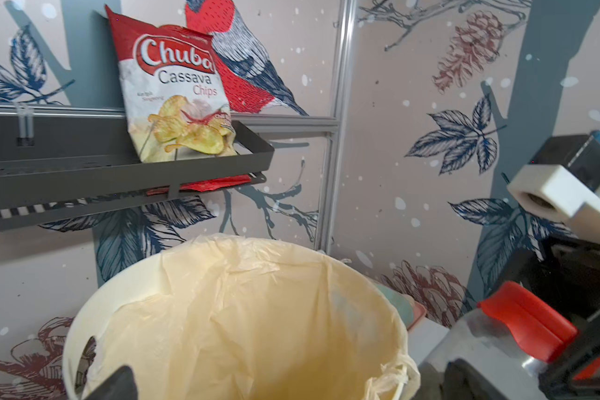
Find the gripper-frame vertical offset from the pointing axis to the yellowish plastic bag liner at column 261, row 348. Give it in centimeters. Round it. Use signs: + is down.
25
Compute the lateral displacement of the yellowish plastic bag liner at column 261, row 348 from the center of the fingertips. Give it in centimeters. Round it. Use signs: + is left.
3
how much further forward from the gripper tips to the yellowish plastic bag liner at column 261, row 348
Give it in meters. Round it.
0.21
